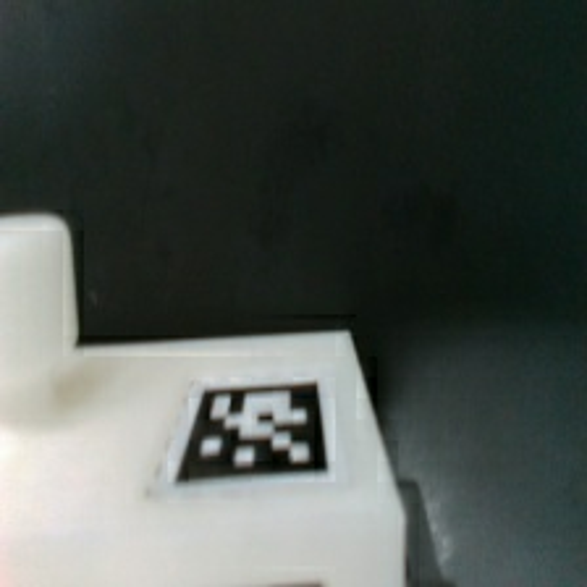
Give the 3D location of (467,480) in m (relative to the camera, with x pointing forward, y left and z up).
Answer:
(0.100, -0.041, -0.026)

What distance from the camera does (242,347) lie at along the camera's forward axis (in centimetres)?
9.6

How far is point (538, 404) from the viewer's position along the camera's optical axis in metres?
0.10

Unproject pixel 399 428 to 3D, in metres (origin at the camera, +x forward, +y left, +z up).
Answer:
(0.099, -0.024, -0.019)

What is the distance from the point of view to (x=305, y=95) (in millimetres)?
89

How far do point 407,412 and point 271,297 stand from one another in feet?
0.12

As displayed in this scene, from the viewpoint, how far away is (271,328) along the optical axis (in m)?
0.10

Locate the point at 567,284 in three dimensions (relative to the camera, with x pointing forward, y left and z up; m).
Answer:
(0.093, -0.060, 0.001)

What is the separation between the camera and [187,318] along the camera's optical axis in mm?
97

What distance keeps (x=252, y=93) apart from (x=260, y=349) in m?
0.03

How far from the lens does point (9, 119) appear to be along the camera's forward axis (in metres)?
0.09

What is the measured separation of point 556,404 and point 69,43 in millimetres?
118

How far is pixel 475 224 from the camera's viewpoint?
3.61 inches

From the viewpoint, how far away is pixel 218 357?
9.7 centimetres

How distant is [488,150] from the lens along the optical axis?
89mm

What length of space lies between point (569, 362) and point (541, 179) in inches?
1.01

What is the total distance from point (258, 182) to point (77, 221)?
41 millimetres

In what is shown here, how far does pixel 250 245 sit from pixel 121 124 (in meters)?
0.03
